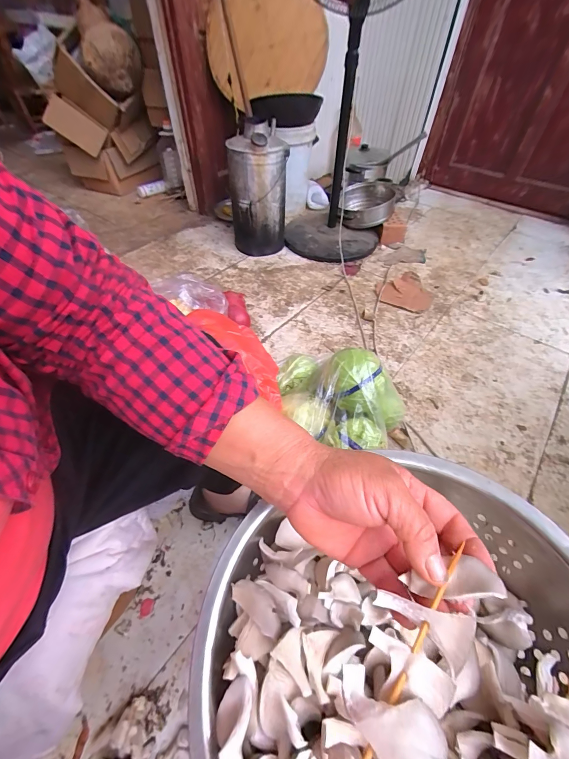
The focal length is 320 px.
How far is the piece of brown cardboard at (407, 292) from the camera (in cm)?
120.4
